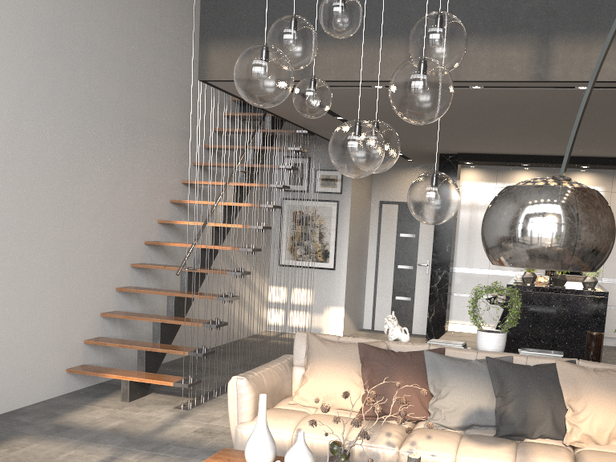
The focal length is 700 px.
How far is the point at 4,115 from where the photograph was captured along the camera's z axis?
545 centimetres

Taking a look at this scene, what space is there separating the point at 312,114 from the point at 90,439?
293cm

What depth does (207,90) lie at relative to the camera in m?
8.45

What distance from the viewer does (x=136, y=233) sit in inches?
281

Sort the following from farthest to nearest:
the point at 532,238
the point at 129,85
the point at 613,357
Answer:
1. the point at 613,357
2. the point at 129,85
3. the point at 532,238

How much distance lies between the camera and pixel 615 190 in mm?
9075

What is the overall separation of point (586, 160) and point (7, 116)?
21.6 feet

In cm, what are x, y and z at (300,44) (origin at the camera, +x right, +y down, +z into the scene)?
(-3, -76, 304)

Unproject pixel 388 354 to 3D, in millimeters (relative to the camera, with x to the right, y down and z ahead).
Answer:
(523, 804, 4504)

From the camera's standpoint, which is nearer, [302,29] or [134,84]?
[302,29]

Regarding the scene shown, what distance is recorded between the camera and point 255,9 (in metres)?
5.59

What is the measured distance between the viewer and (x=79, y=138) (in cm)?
628

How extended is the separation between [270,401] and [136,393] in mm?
1967

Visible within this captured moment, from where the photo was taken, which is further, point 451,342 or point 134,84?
point 134,84

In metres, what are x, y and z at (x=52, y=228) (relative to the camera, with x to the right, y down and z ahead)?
(-2.09, -0.01, 5.96)

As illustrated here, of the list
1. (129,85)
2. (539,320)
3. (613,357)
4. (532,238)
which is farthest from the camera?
(613,357)

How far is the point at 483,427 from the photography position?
417 cm

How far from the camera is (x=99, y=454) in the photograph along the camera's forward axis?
15.0 ft

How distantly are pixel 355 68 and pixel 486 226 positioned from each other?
3809mm

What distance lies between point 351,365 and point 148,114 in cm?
387

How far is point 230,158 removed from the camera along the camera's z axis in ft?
29.8

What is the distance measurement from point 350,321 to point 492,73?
6029 millimetres

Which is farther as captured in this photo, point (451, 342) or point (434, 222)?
point (451, 342)
